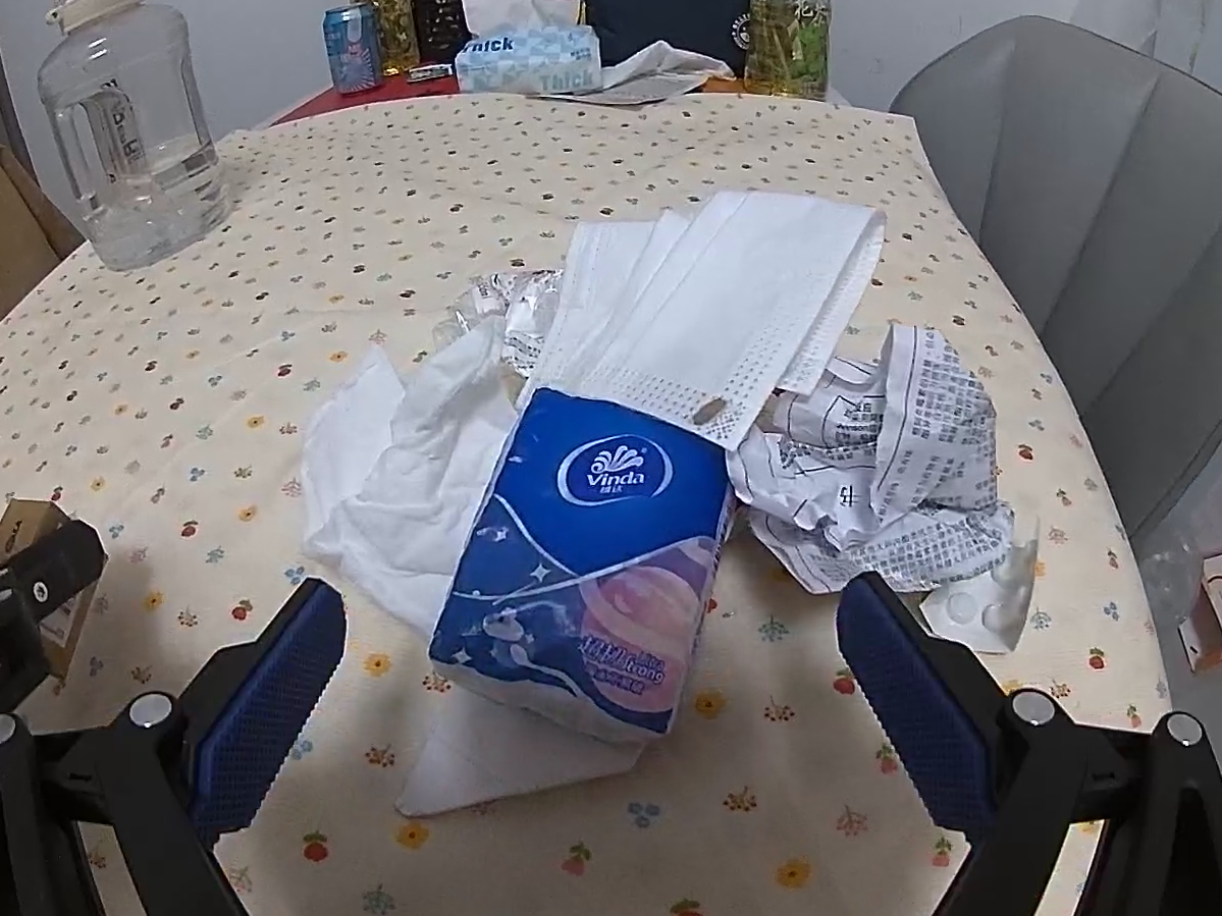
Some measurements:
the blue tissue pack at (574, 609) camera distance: 121 millimeters
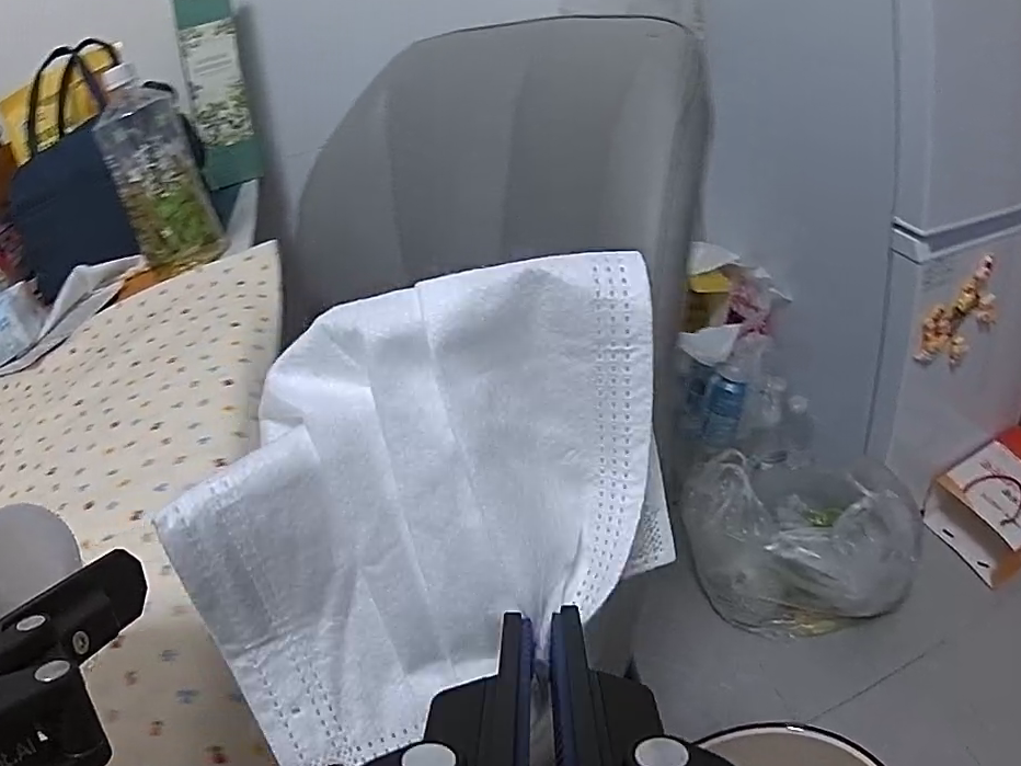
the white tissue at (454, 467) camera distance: 122 millimeters
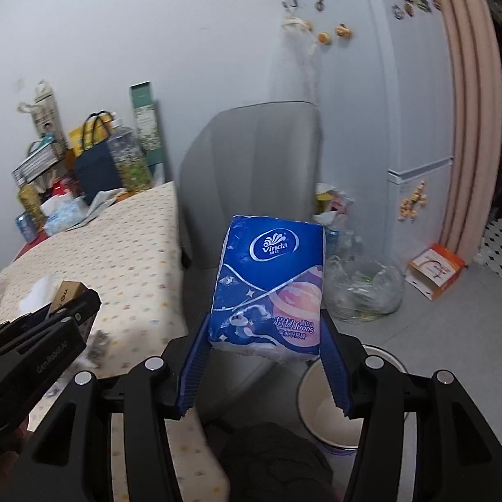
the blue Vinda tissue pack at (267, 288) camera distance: 116 millimeters
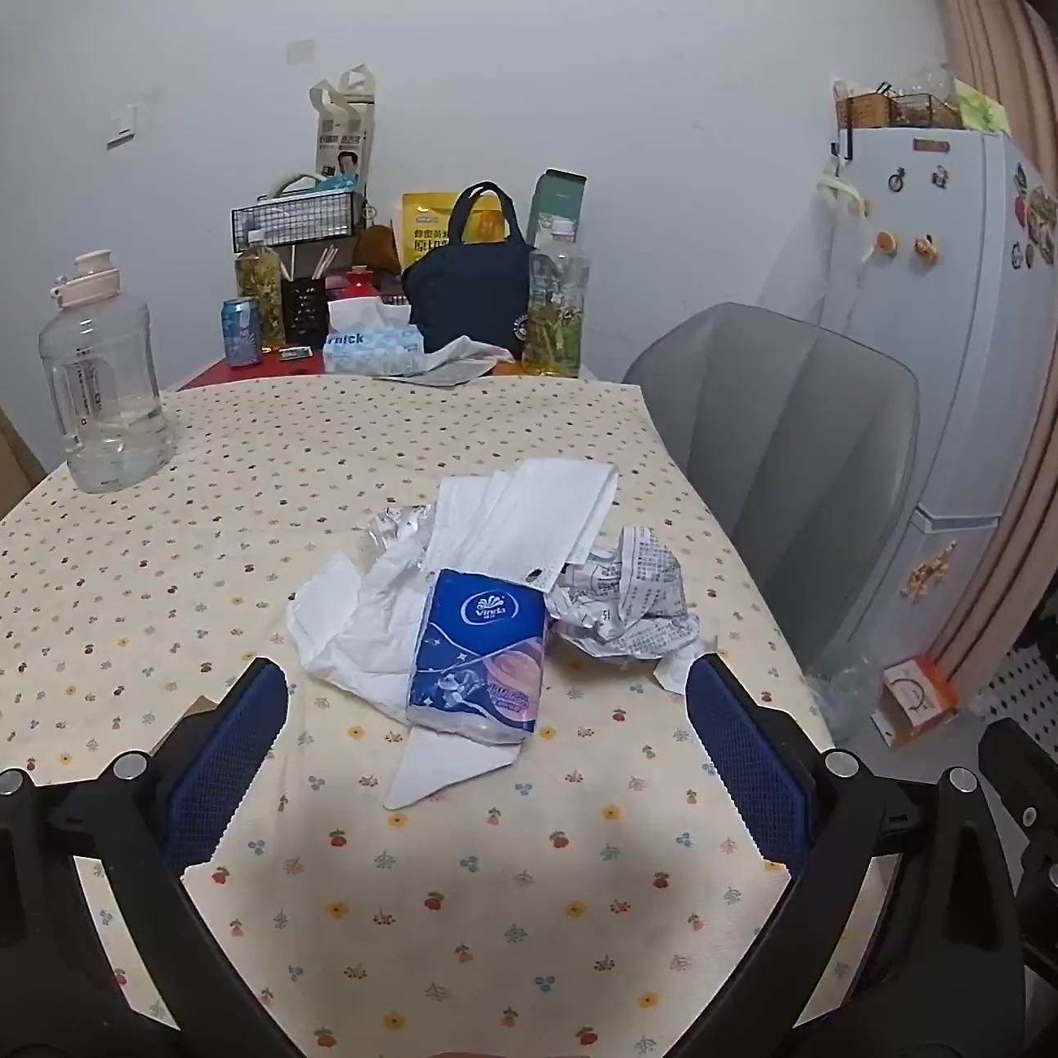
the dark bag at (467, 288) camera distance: 706 millimeters
